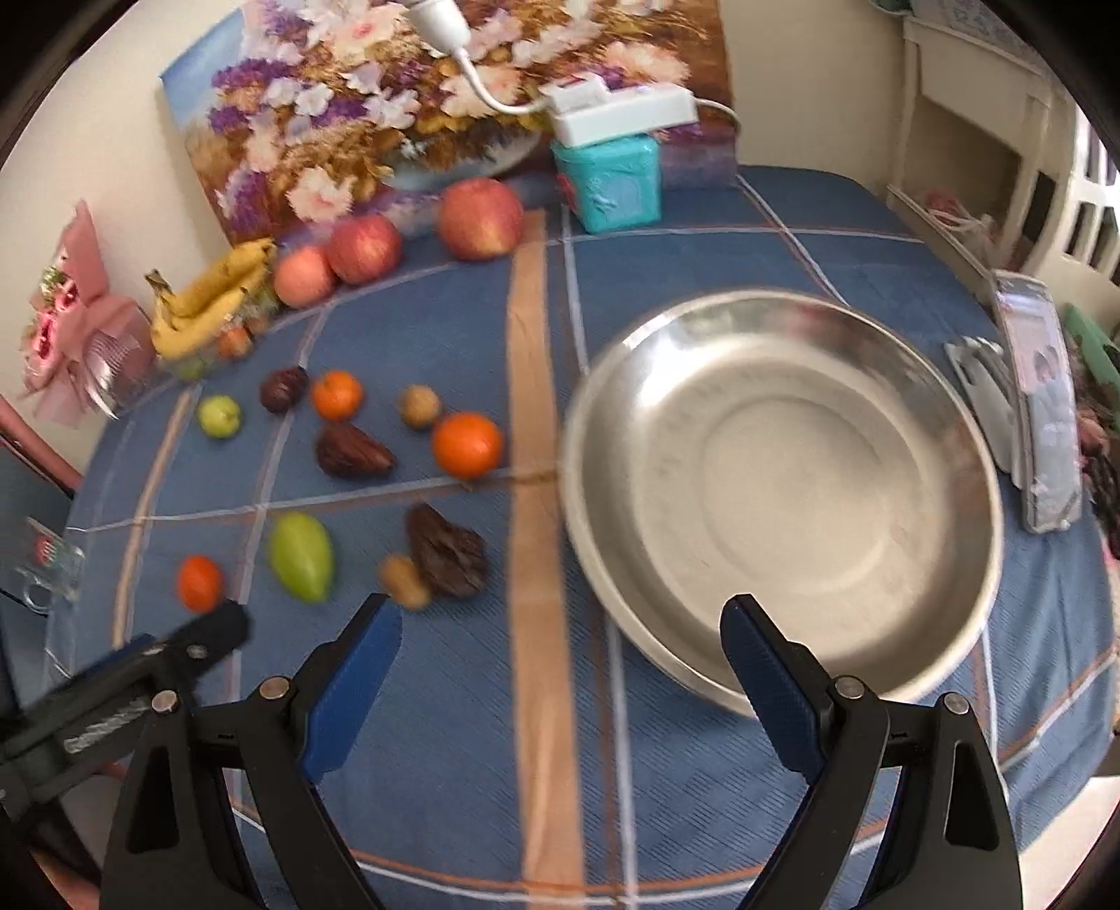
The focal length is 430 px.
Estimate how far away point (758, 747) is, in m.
0.140
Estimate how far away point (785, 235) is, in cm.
29.6
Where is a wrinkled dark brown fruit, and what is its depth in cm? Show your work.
Pixel: (449, 554)
Opposite edges: (427, 583), (459, 526)
Size in pixels = √((459 - 427)² + (583 - 526)²) = 65 px
Actual size ≈ 2.9 cm
Depth = focal length × actual size / size in pixels = 430 × 2.9 / 65 = 19.2 cm
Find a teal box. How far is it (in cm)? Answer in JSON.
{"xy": [608, 181], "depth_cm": 28.6}
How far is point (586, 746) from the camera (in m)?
0.157
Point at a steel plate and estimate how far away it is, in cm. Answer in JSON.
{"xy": [764, 444], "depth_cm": 21.0}
